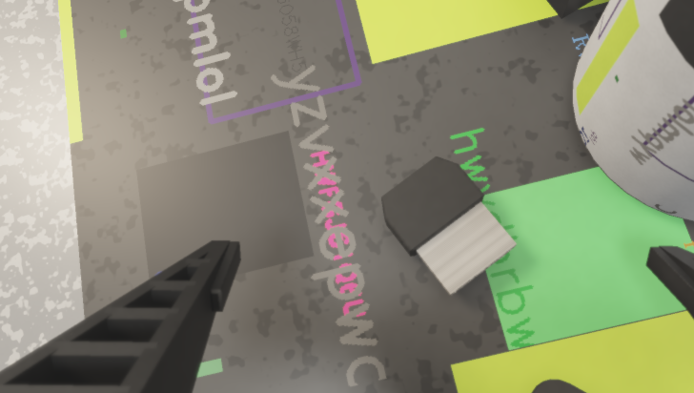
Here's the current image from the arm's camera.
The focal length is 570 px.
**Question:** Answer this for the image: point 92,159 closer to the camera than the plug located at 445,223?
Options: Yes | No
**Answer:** No

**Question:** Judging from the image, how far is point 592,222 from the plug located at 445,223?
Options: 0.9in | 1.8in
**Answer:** 1.8in

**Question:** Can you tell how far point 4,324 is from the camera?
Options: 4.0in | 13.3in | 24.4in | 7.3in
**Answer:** 7.3in

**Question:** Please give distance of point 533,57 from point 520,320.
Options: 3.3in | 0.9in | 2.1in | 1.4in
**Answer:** 3.3in

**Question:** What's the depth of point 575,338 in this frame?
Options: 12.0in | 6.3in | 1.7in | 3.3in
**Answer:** 6.3in

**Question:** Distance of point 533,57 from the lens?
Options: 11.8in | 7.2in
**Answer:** 7.2in

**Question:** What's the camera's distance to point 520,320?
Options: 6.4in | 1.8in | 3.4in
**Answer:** 6.4in

